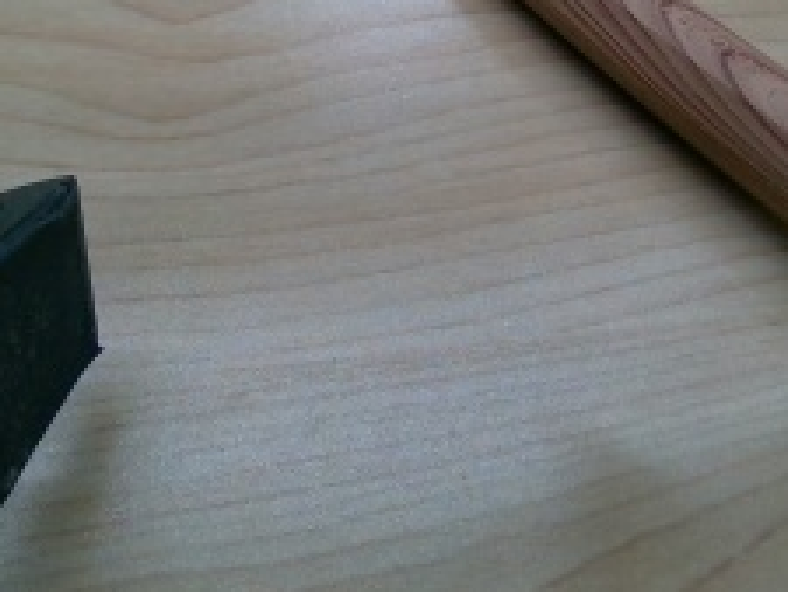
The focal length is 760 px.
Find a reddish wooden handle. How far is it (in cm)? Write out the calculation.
Location: (751, 117)
Edge pixels: (633, 93), (696, 9)
Apparent span = √((696 − 633)² + (93 − 9)²) = 105 px
Actual span ≈ 1.9 cm
Distance from the camera = focal length × actual span / apparent span = 760 × 1.9 / 105 = 13.8 cm
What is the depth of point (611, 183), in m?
0.140
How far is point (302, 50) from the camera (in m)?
0.148
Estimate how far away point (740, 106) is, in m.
0.133
